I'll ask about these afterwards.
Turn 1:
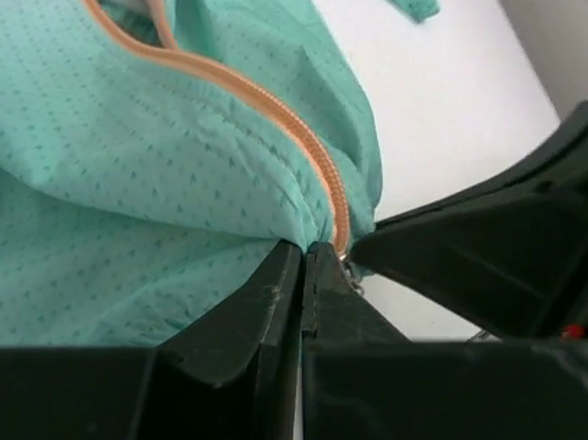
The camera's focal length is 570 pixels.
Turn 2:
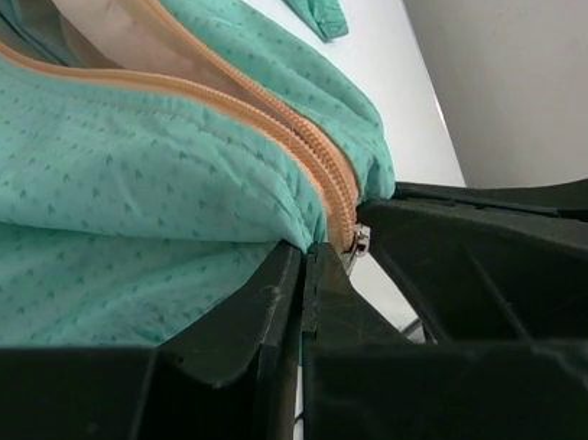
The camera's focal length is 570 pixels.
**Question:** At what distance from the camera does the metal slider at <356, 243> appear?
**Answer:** 16.9 cm

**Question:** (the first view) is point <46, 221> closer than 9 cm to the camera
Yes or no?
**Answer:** No

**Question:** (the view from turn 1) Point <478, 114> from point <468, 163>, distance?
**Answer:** 7.0 cm

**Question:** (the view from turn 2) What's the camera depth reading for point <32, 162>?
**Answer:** 17.6 cm

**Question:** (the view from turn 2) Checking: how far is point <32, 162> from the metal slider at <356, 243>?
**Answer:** 10.2 cm

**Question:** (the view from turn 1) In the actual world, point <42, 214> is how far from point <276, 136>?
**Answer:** 10.4 cm

